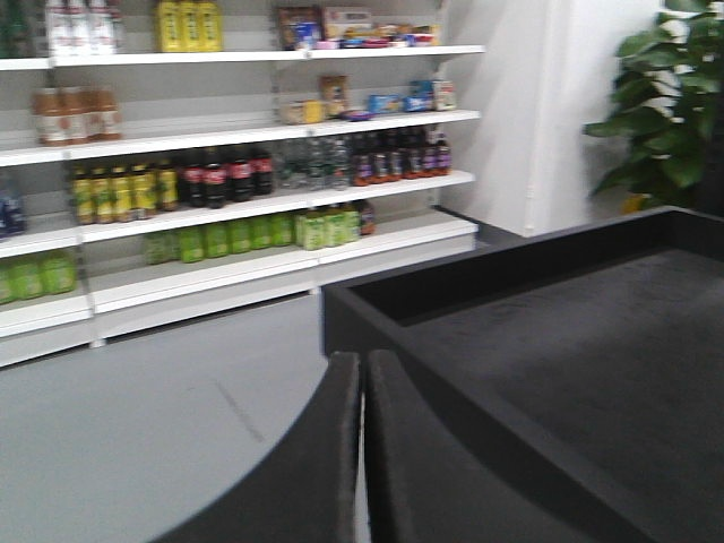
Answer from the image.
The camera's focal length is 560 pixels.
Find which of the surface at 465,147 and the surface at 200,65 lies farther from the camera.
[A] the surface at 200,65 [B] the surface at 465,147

B

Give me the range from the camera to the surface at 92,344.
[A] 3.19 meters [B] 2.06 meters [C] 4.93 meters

B

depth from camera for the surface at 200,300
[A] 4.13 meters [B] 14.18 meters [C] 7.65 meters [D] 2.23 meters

D

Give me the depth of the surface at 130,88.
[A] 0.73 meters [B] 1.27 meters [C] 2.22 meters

C

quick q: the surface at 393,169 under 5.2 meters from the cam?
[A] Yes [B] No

A

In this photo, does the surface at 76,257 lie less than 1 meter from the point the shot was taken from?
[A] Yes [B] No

B

